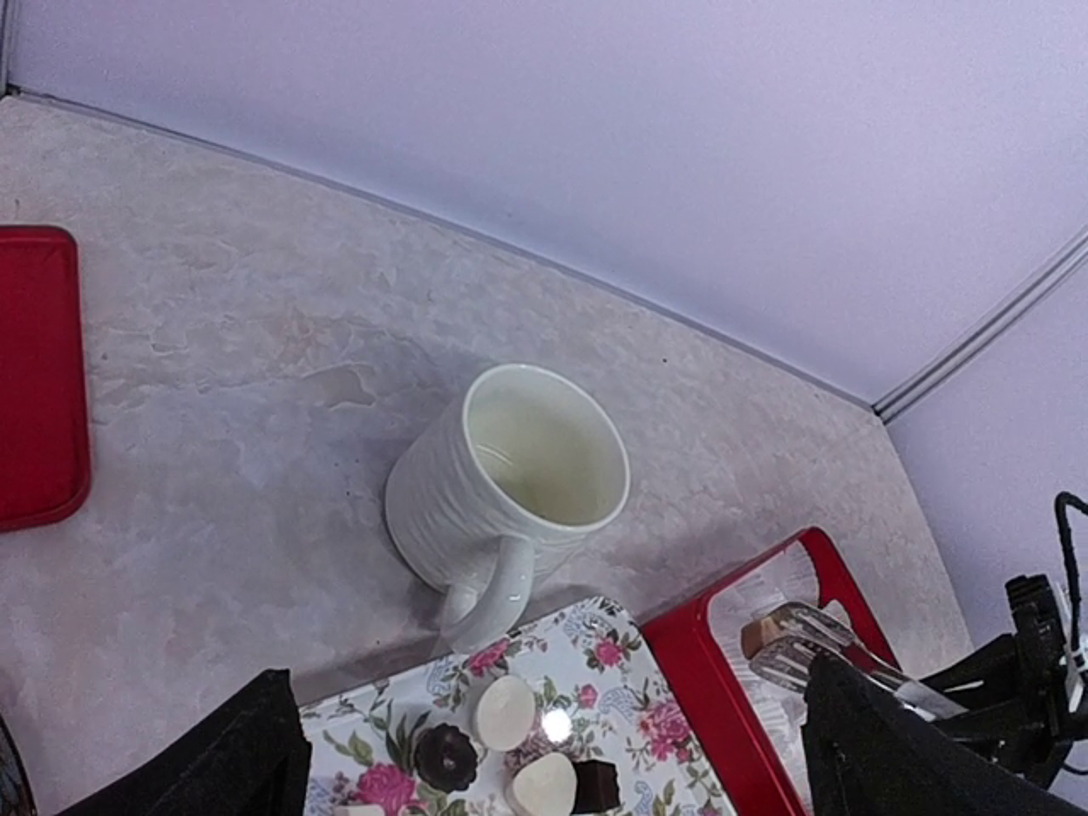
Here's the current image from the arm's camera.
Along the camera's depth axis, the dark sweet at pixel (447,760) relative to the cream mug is closer.
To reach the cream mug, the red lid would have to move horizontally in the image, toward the right.
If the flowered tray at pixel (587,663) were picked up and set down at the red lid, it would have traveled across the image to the left.
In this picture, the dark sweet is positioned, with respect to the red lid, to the right.
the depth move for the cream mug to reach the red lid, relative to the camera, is closer
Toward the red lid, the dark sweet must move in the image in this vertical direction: up.
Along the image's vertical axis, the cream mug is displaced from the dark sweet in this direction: up.
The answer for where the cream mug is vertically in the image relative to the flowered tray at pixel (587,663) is up.
